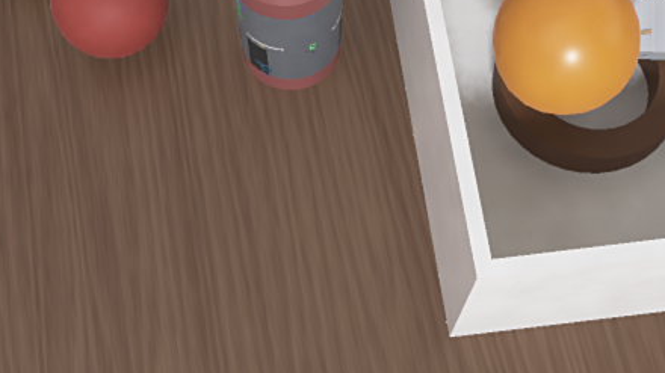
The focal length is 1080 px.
Where along the depth axis is pixel [368, 242], counting from the camera?
Answer: 63.4 centimeters
What's the distance to pixel [250, 56] from the camera position?
Answer: 65.1 centimeters
I need to know which is nearer the camera, pixel [544, 95] or pixel [309, 67].
Answer: Pixel [544, 95]
is pixel [543, 184] closer than 100 centimeters to the camera
(yes/no)
Answer: Yes
How far from the camera would you say pixel [455, 317] is?
Answer: 58.3 centimeters
So how far away from us is pixel [600, 228] in this picture?
Answer: 63.5 centimeters
What is the distance between pixel [600, 228] and pixel [455, 317], measured point to point?
Answer: 11.3 centimeters
